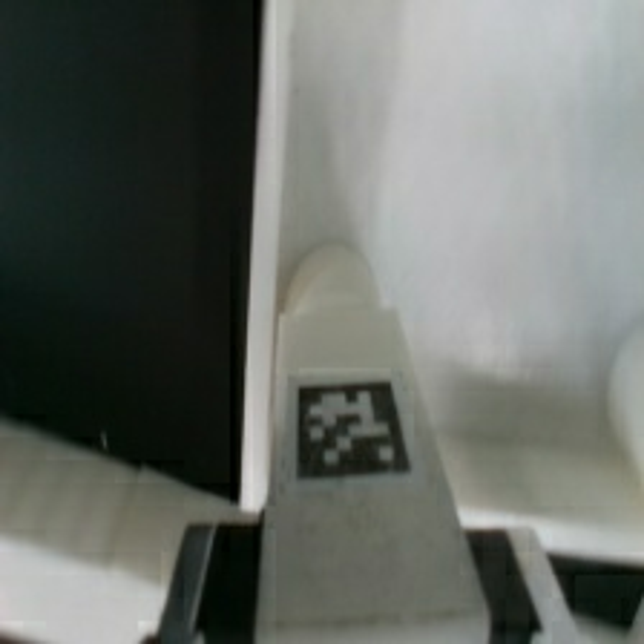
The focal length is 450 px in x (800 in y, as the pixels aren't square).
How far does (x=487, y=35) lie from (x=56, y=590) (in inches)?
6.08

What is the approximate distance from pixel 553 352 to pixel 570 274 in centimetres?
1.6

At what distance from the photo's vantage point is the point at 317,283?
0.443 feet

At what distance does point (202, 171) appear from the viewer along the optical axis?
0.14 meters

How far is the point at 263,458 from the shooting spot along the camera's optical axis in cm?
13.9

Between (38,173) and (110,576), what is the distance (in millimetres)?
70

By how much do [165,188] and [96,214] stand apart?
2.2 cm

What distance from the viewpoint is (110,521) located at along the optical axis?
14.1 centimetres

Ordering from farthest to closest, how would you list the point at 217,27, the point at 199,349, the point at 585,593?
the point at 585,593 > the point at 199,349 > the point at 217,27

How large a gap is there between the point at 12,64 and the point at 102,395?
6.1 cm

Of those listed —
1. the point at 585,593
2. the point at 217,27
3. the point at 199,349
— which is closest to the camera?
the point at 217,27

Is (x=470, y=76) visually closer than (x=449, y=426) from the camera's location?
Yes

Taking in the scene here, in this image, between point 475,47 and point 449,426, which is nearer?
point 475,47

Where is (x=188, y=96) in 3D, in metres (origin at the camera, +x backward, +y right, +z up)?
(-0.132, -0.040, 0.036)

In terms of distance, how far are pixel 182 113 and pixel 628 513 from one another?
165 mm

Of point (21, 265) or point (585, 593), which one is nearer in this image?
point (21, 265)

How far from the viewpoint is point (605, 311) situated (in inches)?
6.06

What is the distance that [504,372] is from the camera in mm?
157

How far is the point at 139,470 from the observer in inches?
6.12

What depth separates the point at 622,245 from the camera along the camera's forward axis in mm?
149

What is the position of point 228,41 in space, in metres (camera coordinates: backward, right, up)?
(-0.129, -0.028, 0.044)

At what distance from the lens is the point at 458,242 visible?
146 mm

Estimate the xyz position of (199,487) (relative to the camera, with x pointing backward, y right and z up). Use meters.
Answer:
(-0.161, -0.045, -0.034)
